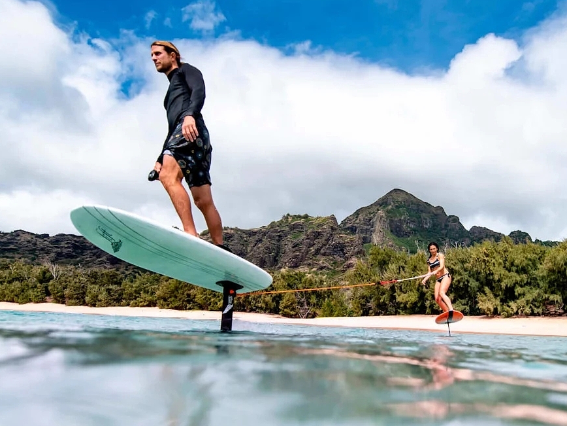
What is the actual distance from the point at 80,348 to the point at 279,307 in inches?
935

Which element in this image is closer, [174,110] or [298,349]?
[298,349]

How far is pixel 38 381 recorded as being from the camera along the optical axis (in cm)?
137

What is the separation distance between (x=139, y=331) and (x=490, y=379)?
7.86 feet

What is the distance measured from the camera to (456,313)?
8756mm

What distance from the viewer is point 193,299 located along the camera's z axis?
25.5 meters

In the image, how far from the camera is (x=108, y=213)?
394 cm

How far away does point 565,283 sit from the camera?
16.4 meters

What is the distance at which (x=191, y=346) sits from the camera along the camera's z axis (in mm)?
2400

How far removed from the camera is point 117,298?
28.8 m

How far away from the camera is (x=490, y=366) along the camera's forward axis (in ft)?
7.42

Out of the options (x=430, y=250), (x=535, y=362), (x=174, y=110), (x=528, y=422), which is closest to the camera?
(x=528, y=422)

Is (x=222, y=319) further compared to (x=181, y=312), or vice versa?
(x=181, y=312)

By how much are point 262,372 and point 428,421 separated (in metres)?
0.69

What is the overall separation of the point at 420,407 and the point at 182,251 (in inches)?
127

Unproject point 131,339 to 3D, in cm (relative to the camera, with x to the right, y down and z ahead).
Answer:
(-88, 73, 249)

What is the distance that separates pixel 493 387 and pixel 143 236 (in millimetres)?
3280

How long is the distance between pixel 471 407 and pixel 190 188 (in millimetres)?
3769

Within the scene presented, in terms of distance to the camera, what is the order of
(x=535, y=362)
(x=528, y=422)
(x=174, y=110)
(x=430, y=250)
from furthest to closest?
(x=430, y=250), (x=174, y=110), (x=535, y=362), (x=528, y=422)

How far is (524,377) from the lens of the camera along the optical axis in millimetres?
1978

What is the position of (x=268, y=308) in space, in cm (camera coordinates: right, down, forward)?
(-90, 560, 2583)

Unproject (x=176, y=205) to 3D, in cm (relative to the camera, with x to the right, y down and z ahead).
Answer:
(-107, -7, 434)

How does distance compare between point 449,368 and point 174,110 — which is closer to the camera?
point 449,368
